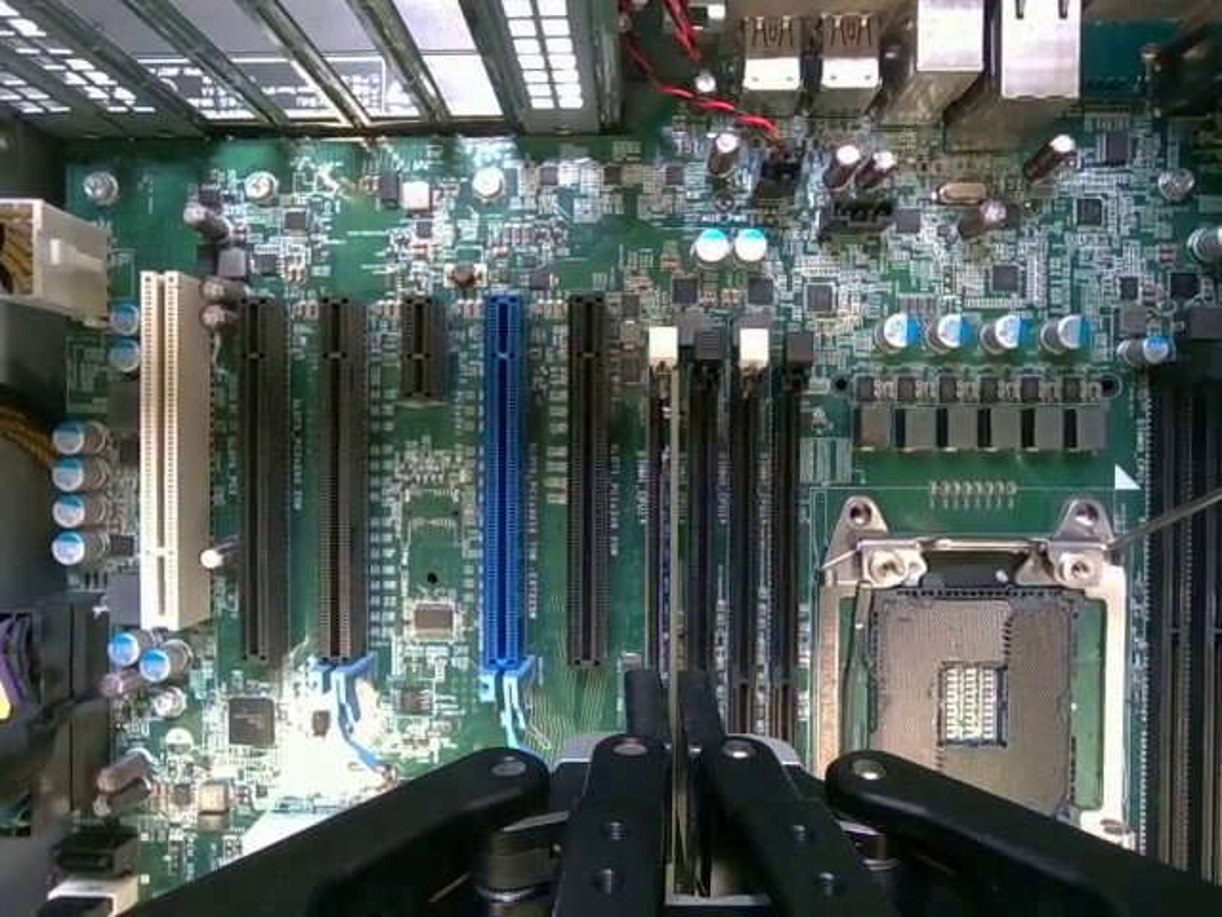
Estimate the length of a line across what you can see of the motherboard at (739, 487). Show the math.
Actual size ≈ 26.6 cm
Edges: (75, 519), (1147, 468)
Apparent size = sqrt((1147 - 75)^2 + (519 - 468)^2) = 1073 px
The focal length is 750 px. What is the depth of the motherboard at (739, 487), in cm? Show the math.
Distance = focal length * actual size / apparent size = 750 * 26.6 / 1073 = 18.6 cm
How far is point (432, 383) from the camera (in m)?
0.18
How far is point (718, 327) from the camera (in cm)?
18.7
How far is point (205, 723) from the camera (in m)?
0.19
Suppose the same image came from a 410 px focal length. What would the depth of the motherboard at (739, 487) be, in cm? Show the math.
Distance = focal length * actual size / apparent size = 410 * 26.6 / 1073 = 10.2 cm
